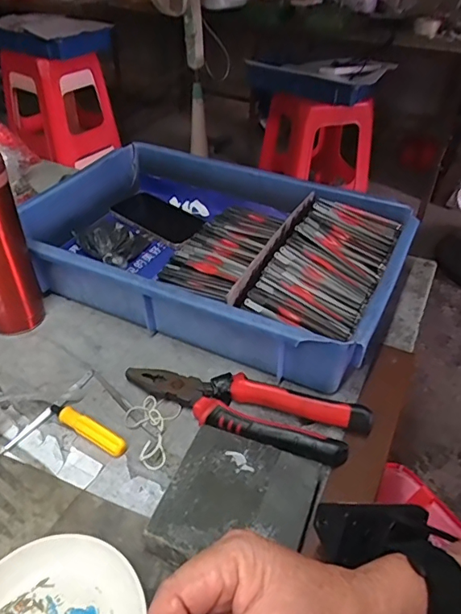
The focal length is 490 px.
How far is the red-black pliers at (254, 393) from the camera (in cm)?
44.6
